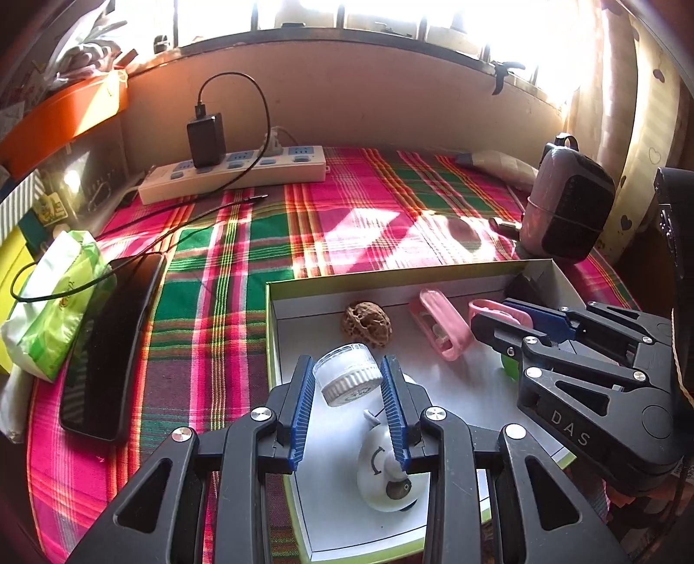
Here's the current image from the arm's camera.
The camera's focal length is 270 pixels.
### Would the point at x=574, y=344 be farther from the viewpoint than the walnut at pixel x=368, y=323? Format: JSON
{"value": true}

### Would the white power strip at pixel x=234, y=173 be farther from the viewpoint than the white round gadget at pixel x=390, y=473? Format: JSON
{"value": true}

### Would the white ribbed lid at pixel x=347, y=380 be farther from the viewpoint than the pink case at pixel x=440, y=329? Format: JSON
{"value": false}

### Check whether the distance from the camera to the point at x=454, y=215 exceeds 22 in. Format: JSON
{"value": false}

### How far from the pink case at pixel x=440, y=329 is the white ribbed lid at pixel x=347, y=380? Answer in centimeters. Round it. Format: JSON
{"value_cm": 9}

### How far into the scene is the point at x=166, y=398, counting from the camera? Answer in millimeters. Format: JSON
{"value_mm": 126}

